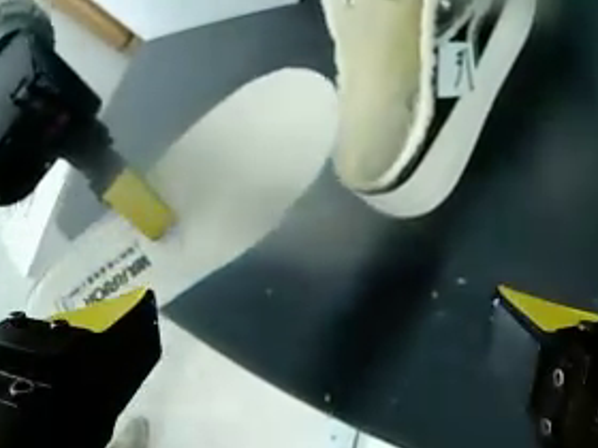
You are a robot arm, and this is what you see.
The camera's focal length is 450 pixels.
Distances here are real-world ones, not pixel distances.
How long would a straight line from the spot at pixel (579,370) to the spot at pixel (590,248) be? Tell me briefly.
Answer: They're about 191 mm apart.
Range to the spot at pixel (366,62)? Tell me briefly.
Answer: 289 mm from the camera.
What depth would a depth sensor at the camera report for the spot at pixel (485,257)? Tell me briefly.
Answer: Estimated at 257 mm.
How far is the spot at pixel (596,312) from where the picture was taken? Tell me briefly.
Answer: 204 mm, roughly.
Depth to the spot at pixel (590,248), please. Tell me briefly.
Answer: 217 mm.
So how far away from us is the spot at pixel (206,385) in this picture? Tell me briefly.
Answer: The depth is 1376 mm.
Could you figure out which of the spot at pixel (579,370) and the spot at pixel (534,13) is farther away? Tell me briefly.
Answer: The spot at pixel (534,13) is further away.
